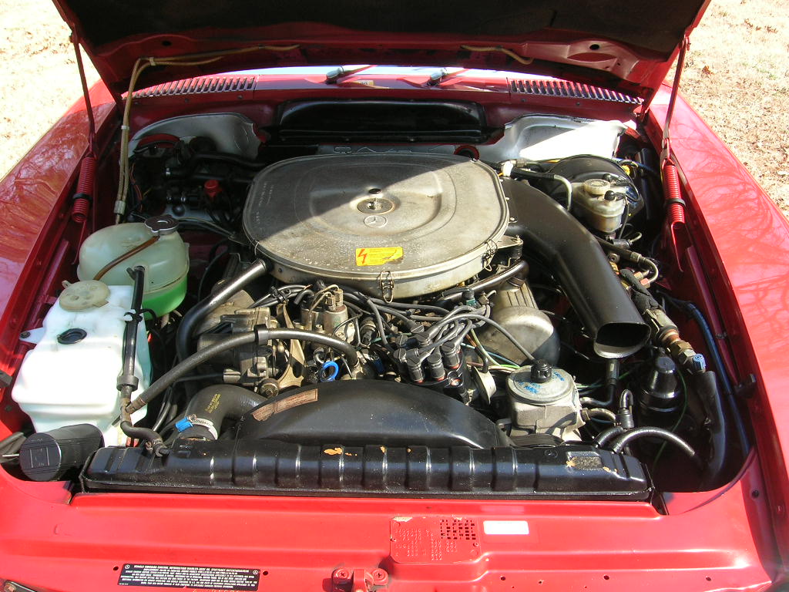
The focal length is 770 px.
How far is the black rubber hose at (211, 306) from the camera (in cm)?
126.8
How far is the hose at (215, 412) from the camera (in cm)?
105.0
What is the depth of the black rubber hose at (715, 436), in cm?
110.0
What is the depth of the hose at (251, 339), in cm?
110.8
